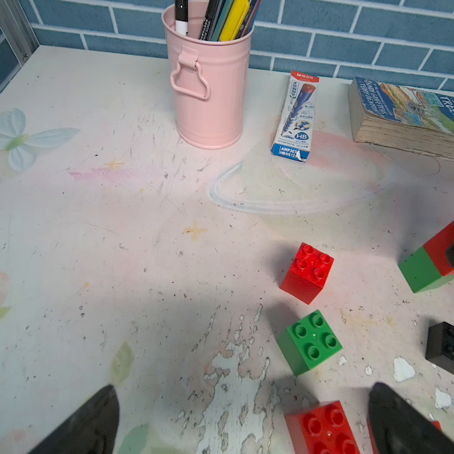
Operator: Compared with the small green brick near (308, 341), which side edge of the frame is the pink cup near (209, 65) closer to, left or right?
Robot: left
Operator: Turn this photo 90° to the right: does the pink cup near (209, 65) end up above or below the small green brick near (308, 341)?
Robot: above
